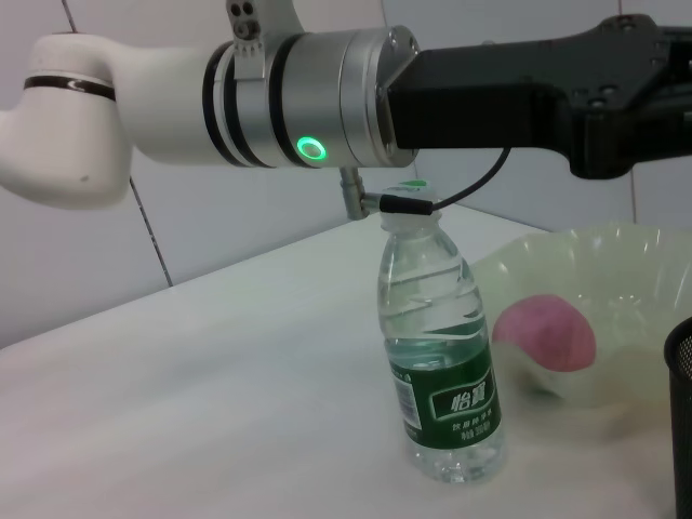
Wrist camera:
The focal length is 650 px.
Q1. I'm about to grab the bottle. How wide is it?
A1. 2.3 in

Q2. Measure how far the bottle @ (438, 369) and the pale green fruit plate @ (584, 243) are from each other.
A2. 9.7 in

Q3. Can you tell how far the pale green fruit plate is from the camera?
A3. 21.3 in

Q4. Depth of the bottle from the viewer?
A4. 14.0 in

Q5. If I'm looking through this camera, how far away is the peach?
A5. 16.7 in

